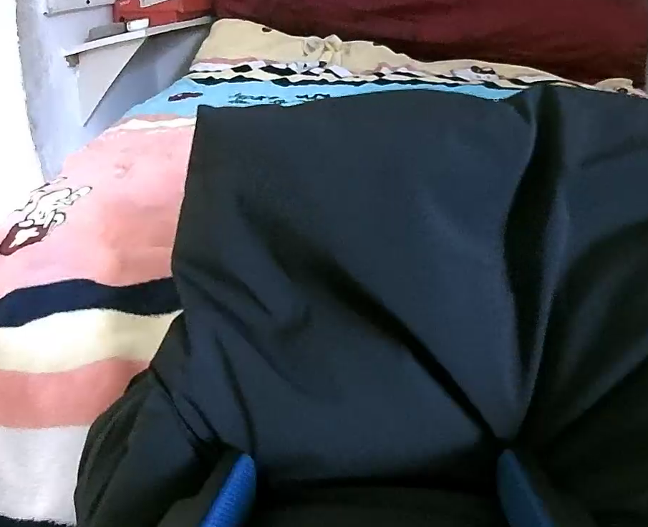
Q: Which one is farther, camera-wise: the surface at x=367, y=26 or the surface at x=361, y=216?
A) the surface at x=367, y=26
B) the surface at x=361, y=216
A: A
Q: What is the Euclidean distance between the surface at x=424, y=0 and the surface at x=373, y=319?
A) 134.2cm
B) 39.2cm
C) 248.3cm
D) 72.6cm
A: A
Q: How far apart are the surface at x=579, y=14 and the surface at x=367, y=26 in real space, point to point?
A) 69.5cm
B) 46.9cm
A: A
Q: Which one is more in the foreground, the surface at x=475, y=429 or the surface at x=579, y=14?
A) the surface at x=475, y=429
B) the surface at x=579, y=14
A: A
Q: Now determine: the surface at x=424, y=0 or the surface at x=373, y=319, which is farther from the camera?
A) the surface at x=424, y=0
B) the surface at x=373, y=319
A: A
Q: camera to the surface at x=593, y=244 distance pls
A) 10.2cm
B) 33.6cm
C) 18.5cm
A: A
